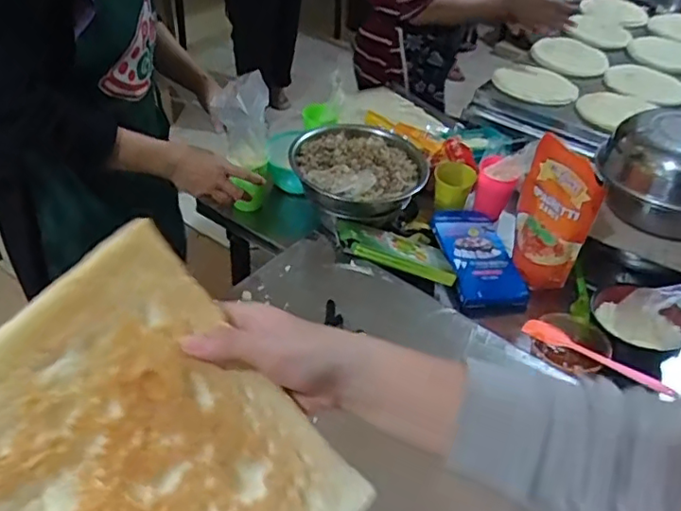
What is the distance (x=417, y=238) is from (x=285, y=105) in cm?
179.9

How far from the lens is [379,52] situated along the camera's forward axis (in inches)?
60.41

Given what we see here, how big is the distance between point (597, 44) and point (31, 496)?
5.777 feet

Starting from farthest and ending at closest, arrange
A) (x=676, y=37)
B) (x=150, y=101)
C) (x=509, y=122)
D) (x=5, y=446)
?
(x=676, y=37) → (x=509, y=122) → (x=150, y=101) → (x=5, y=446)

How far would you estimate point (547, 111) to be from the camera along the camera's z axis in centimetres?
136.2

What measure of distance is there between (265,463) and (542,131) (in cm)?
115.0

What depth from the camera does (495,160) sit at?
1119mm

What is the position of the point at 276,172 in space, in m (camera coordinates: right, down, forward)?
(-0.120, -0.156, 1.135)

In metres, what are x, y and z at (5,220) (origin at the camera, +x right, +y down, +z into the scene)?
(-0.551, -0.057, 0.991)

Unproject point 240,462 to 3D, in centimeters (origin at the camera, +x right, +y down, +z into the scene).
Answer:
(-6.4, 13.2, 38.4)

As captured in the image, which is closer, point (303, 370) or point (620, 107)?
point (303, 370)

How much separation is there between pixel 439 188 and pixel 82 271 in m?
0.881

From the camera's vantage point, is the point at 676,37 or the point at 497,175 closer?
the point at 497,175

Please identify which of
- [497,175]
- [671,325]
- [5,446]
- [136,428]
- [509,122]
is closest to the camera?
[5,446]

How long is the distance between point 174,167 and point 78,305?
2.007 feet

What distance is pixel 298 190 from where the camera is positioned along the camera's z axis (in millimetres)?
1140

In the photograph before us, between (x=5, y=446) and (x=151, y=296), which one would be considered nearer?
(x=5, y=446)

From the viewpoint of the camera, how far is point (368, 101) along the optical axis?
4.639 ft

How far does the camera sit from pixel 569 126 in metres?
1.310

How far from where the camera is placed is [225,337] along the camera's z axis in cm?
38.0

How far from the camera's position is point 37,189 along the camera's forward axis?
917 millimetres

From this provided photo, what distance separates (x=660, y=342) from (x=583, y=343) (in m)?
0.107

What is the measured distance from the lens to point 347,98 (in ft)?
4.021
